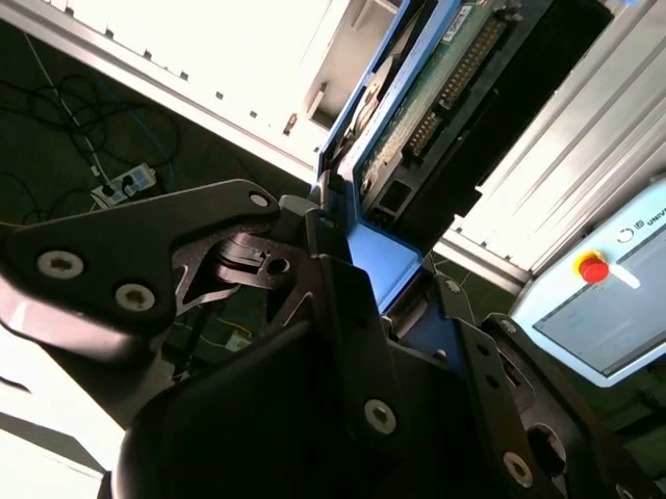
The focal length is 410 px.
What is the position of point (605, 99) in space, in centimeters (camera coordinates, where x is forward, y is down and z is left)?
(42.7, -15.6, -28.7)

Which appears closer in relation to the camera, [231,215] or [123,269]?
[123,269]

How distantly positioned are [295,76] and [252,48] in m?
0.050

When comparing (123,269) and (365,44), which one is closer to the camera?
(123,269)

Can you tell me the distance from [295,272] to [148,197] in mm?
1419

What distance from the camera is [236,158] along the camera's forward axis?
133.3 centimetres

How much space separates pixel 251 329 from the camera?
166.5 cm

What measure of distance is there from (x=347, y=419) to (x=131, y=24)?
465mm

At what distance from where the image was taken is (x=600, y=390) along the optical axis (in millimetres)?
1843

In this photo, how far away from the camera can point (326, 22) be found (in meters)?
0.398

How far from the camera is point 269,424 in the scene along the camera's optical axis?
6.4cm

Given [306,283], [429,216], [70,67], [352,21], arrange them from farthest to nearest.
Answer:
[70,67] → [352,21] → [429,216] → [306,283]

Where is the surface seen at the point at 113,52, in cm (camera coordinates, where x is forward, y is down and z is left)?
(41.4, -19.9, 22.1)

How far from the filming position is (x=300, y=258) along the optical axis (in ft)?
0.365

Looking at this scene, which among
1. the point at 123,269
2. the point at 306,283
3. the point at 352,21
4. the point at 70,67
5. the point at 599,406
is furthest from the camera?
the point at 599,406

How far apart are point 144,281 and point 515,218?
0.501m

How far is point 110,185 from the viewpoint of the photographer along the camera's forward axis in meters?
1.368

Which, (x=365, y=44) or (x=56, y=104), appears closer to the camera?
(x=365, y=44)

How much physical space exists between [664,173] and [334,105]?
1.234ft

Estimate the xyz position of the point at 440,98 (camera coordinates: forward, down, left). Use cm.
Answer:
(11.6, -4.2, -3.1)

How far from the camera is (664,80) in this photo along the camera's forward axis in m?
0.416

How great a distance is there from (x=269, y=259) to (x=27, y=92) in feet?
4.981

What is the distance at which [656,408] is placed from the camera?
6.159 feet
